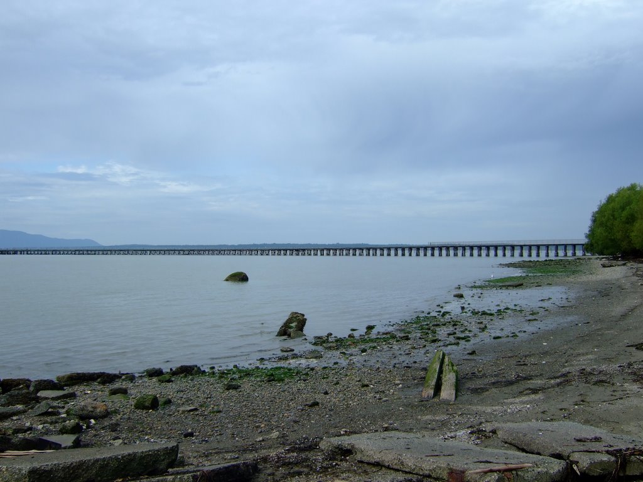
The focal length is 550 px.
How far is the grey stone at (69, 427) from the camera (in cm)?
770.5
